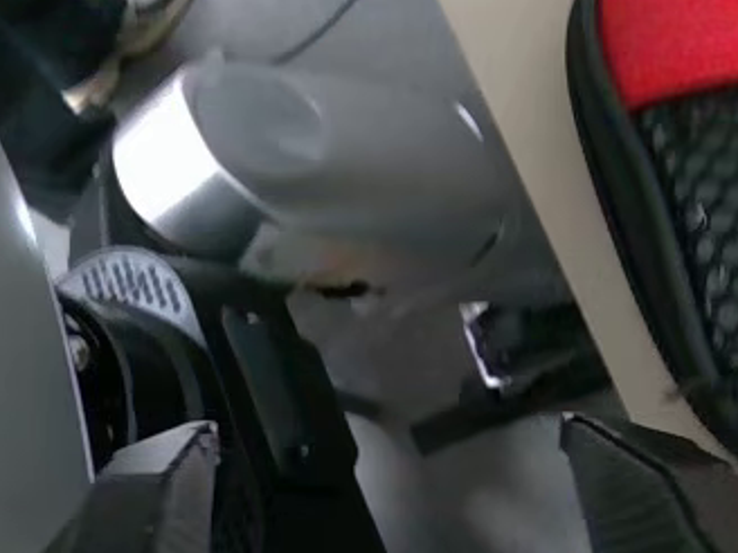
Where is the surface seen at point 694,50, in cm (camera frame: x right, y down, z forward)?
(5.3, -3.7, 15.5)

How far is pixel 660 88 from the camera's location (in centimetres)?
15.7

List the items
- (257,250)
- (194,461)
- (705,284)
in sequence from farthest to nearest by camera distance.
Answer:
(257,250) > (705,284) > (194,461)

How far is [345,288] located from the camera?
0.43 m

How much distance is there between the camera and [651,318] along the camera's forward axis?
0.16m

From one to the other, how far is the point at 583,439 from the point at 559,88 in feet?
0.30

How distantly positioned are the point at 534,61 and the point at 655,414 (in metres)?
0.07

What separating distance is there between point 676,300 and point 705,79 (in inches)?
1.43

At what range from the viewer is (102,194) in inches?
14.54

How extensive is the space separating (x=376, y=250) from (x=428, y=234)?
3.2 centimetres

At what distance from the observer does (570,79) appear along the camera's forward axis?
0.17 meters

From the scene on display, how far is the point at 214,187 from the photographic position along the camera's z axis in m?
0.35

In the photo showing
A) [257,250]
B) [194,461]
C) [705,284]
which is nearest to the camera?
[194,461]

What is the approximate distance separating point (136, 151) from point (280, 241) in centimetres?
6.8

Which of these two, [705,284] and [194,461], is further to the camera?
[705,284]

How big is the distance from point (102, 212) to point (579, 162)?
0.783 feet

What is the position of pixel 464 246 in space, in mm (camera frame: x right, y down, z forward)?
(48, -15, 464)

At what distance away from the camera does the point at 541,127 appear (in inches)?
7.19

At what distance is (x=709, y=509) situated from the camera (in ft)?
0.24

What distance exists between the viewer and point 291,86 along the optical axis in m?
0.40

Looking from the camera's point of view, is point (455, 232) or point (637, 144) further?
point (455, 232)

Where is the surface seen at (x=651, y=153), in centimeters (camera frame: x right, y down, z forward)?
(4.7, -2.0, 15.7)
